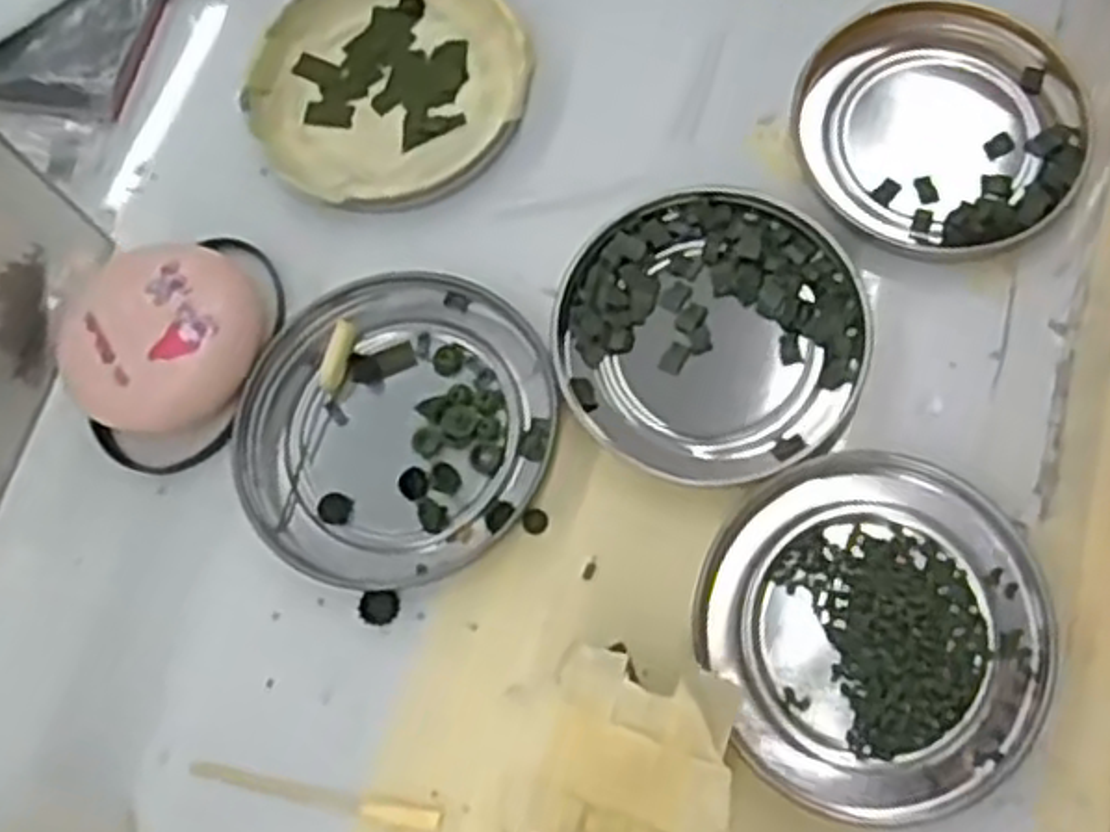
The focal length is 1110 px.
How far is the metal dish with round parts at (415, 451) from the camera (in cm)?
28.2
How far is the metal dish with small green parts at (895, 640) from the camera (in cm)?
25.9
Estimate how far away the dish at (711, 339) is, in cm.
28.8
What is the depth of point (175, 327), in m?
0.27
